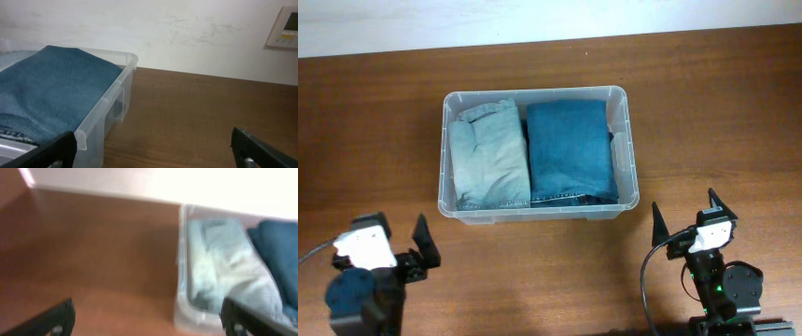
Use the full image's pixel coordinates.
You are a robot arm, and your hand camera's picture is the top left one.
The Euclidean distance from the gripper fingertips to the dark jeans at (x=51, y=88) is 235mm.
